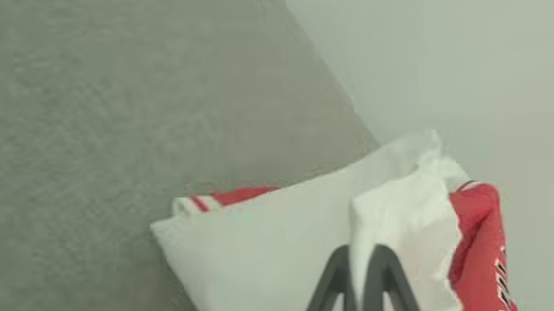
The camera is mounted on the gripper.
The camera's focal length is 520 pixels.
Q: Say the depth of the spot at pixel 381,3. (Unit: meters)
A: 0.512 m
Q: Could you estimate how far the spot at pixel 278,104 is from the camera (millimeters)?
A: 289 mm
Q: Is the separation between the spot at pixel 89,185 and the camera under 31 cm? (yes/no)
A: yes
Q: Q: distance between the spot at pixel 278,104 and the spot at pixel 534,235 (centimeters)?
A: 39.0 cm
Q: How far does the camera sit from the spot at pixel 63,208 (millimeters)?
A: 166 mm
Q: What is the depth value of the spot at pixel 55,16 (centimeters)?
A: 20.5 cm
